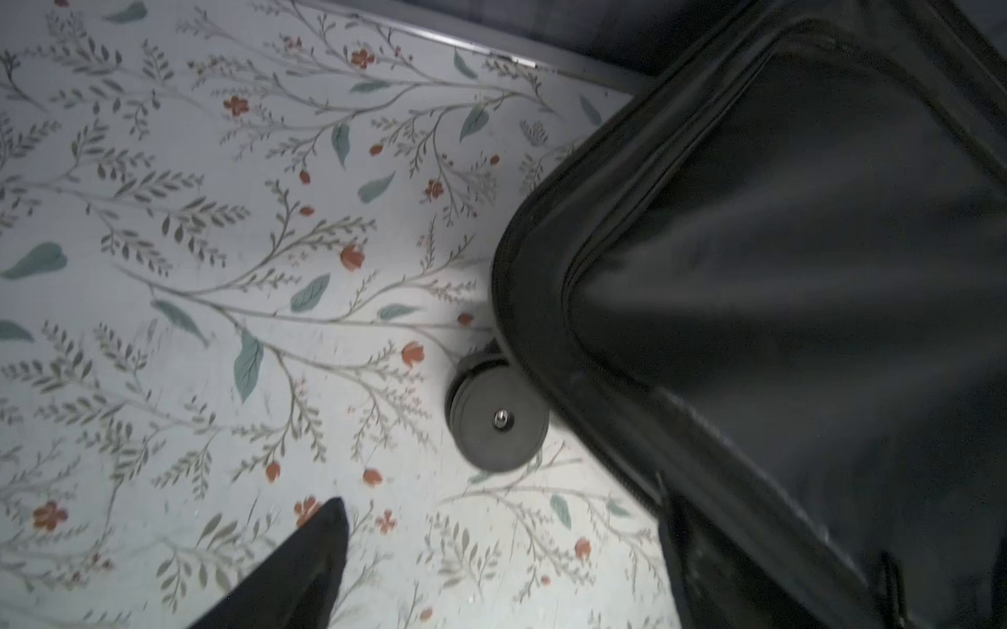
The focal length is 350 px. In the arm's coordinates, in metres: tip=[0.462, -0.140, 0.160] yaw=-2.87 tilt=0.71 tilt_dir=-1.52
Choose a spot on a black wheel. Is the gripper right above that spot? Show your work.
Black wheel: pixel (498, 415)
Going straight down, the gripper lands at: (465, 457)
Error right in the picture: about 0.018 m
Error up in the picture: about 0.021 m
Picture right, in the arm's axes = (cos(yaw), sin(yaw)) = (cos(-2.87), sin(-2.87)) = (-0.963, -0.268)
Picture up, in the arm's axes = (-sin(yaw), cos(yaw)) = (0.268, -0.963)
Move = error right * picture right + error up * picture up = 0.018 * (-0.963, -0.268) + 0.021 * (0.268, -0.963) = (-0.012, -0.025) m
Goal = tip + move = (0.462, -0.140) + (-0.012, -0.025) = (0.450, -0.165) m
Length of the move = sqrt((-0.012)^2 + (-0.025)^2) = 0.028 m
Lined up (within 0.02 m)? 0.028 >= 0.02, so no
